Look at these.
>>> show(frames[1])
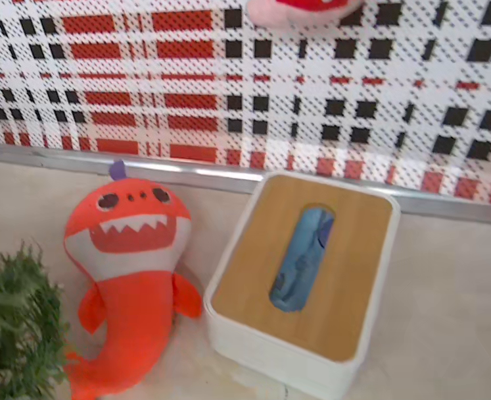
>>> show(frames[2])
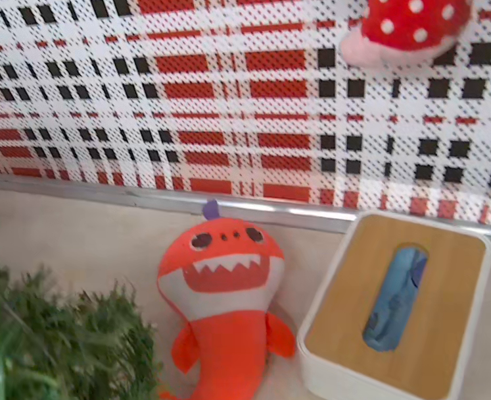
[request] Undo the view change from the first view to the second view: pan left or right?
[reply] Right.
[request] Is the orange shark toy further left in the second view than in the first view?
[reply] No.
